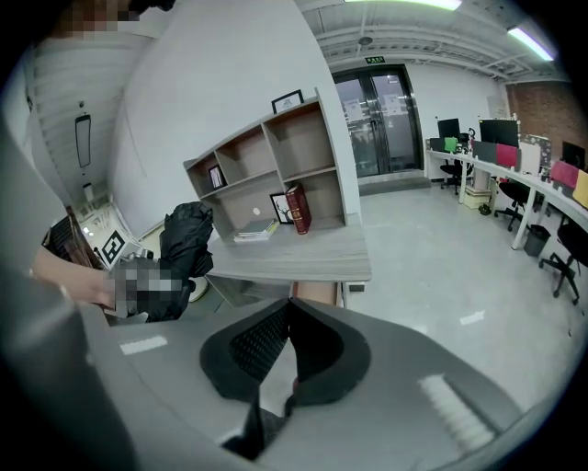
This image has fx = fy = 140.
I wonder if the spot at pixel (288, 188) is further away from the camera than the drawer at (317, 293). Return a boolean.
True
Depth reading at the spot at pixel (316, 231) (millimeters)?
699
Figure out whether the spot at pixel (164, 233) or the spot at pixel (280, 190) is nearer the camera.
spot at pixel (164, 233)
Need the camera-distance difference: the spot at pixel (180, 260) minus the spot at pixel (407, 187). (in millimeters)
-2273
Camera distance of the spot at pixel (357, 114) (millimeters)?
2307
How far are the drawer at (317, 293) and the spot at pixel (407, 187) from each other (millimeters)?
3387
